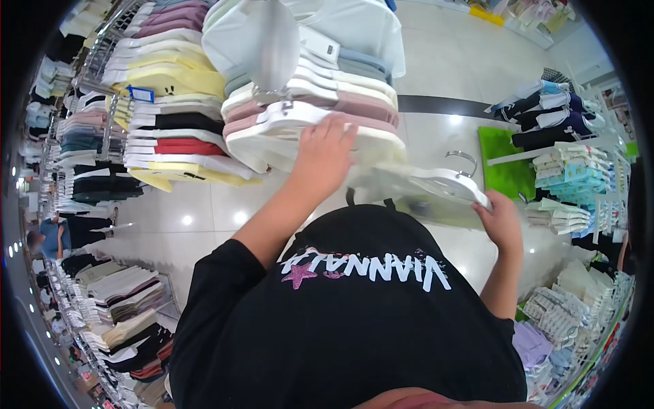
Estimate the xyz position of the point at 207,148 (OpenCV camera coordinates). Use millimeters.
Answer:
(-347, -184, 535)

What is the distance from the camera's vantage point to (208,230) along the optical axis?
1.836 m

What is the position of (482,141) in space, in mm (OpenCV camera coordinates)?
(1309, -569, 1304)

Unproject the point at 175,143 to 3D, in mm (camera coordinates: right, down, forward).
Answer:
(-447, -202, 489)

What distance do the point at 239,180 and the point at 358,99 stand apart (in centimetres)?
51.2

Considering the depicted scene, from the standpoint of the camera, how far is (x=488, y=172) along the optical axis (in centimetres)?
124.6

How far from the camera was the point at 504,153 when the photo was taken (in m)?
1.286

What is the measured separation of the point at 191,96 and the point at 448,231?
5.884 ft

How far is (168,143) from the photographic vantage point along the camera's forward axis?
486 mm

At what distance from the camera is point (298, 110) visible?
35.4cm

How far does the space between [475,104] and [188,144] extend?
2.163 meters

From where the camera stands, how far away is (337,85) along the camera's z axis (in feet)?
1.306

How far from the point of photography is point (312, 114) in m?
0.368

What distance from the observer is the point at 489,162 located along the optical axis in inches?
47.11

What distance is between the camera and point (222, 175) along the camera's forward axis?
2.115 feet
